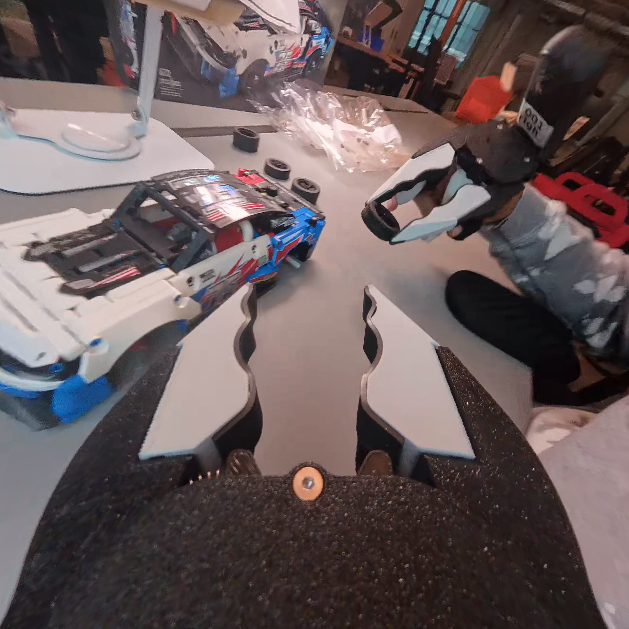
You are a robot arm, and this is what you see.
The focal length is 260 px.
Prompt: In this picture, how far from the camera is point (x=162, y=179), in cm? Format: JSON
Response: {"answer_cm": 19.9}

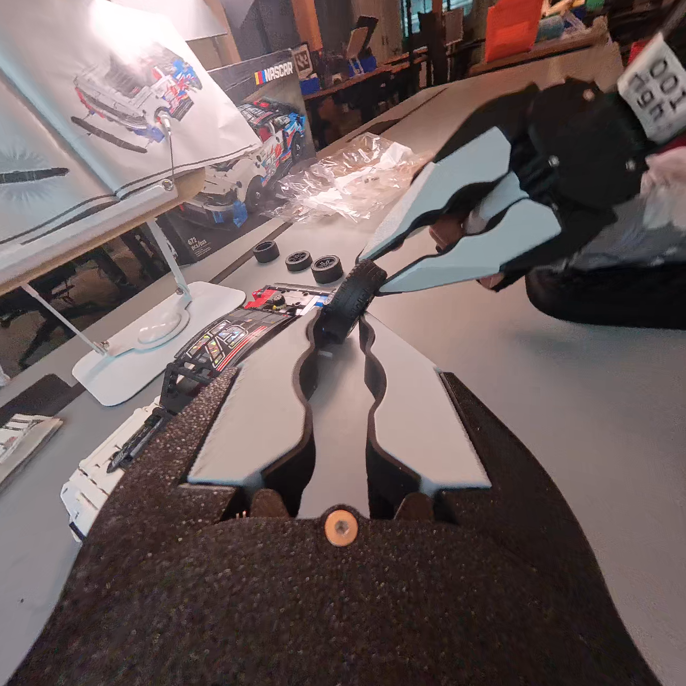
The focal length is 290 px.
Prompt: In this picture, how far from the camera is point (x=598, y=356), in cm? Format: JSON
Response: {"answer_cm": 23.0}

